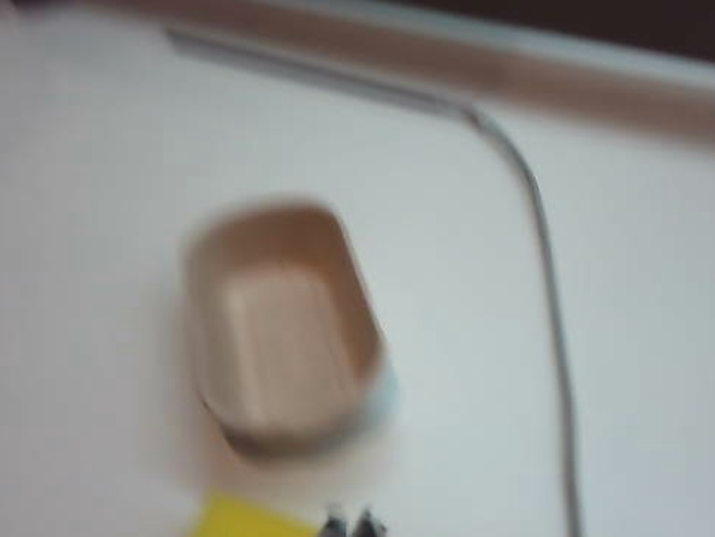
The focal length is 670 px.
1. Guess how far the spot at 138,470 is from the lens. Measure in mm. Answer in JSON.
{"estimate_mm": 419}
2. Estimate how far from the lens the spot at 524,201 is. Measure in mm. Answer in JSON.
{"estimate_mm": 549}
3. From the camera, how far is the spot at 573,160? Measure in mm. Answer in JSON.
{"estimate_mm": 579}
